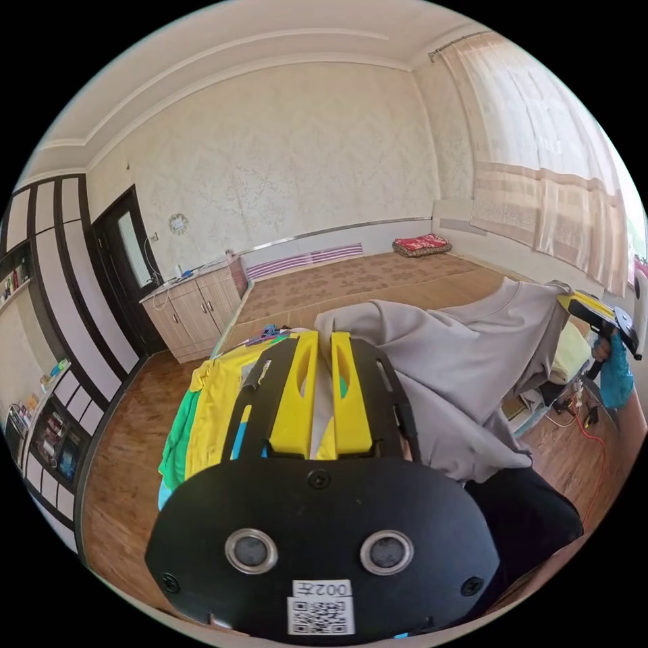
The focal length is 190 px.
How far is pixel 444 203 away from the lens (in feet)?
5.44

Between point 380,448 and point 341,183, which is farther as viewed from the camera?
point 341,183

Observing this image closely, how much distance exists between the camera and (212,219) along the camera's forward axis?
1.58 m

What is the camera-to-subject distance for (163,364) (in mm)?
1906

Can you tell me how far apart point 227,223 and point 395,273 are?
1.72 metres

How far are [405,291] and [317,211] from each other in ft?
4.24

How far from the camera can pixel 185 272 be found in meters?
1.75

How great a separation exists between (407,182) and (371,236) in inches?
31.40

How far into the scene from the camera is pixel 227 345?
96.9cm

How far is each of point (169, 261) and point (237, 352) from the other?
6.281ft

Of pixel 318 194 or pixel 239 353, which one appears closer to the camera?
pixel 239 353

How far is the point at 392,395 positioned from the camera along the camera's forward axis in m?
0.08

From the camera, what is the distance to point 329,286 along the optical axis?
4.591ft

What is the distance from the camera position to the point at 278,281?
69.22 inches

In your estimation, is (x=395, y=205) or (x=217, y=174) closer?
(x=217, y=174)

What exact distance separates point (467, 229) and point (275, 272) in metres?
2.06

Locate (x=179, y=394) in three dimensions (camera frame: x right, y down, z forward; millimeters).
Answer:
(-1406, 625, 1435)

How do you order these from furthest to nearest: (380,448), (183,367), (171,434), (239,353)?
(183,367) > (239,353) > (171,434) > (380,448)

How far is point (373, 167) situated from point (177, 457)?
255.4cm

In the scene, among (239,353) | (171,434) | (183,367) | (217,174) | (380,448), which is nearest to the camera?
(380,448)

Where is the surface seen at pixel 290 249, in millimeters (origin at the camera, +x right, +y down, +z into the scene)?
(-380, -836, 1879)

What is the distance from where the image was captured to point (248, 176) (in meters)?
1.43

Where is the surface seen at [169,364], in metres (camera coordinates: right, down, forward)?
(-2.006, 0.445, 1.902)
